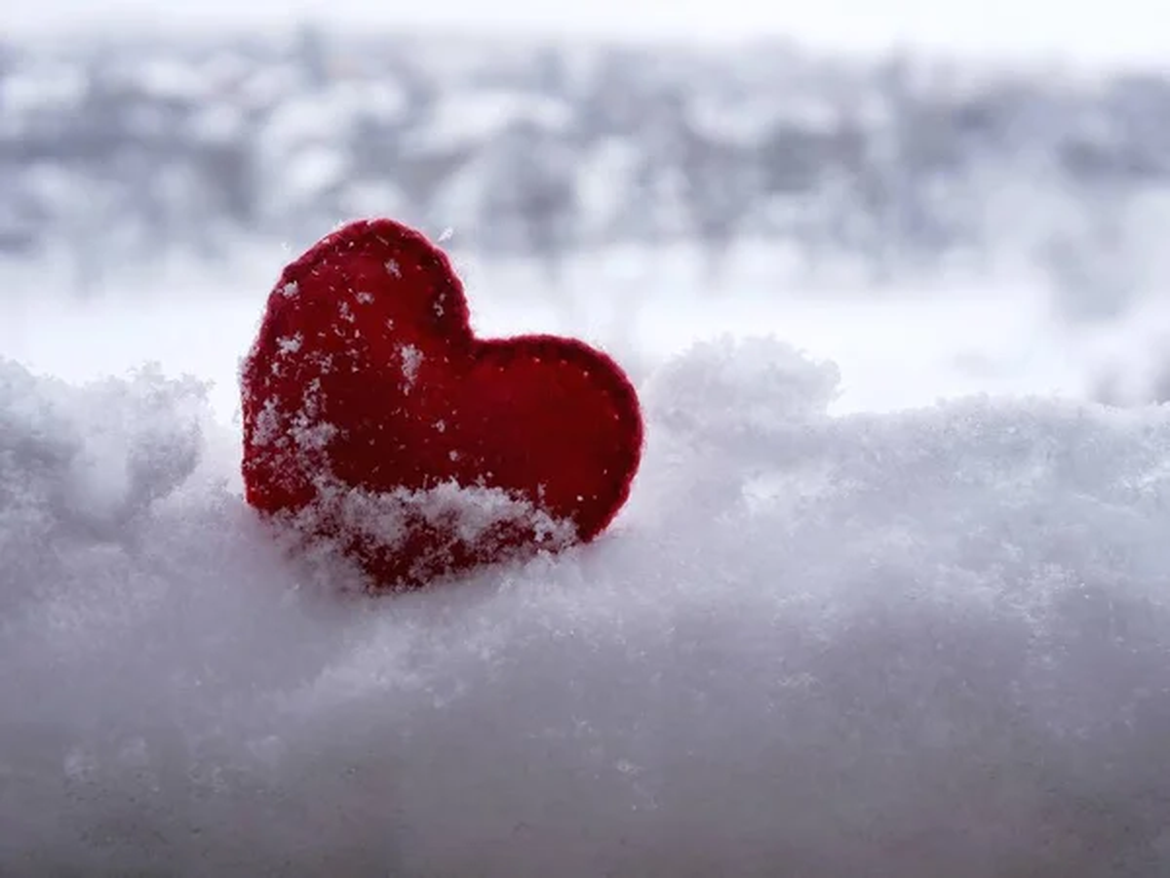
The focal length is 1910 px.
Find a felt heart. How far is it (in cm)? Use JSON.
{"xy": [426, 418], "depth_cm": 28.8}
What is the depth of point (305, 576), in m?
0.28
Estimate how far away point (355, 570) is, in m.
0.28
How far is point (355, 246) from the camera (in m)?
0.29
